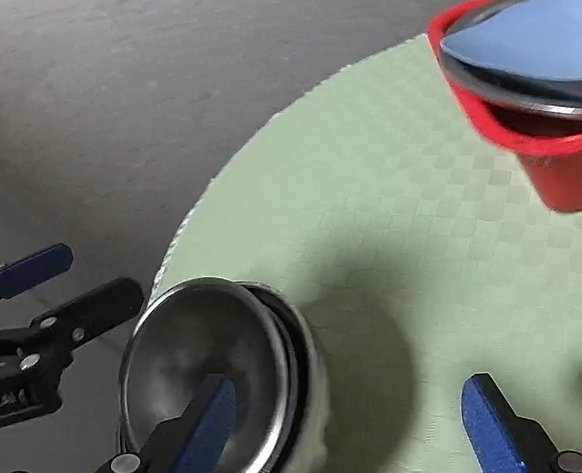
depth check: the surface at (109, 194) beyond the surface at (580, 445)? Reply YES or NO.
Answer: YES.
Depth of the surface at (401, 444) from the viewer? Measure in m. Reply in plain English.
Answer: In camera coordinates, the surface at (401, 444) has a depth of 0.181 m.
I'd like the distance from the camera to the surface at (401, 109). Measure in m. Reply in plain English.
Answer: The surface at (401, 109) appears at a camera distance of 0.369 m.
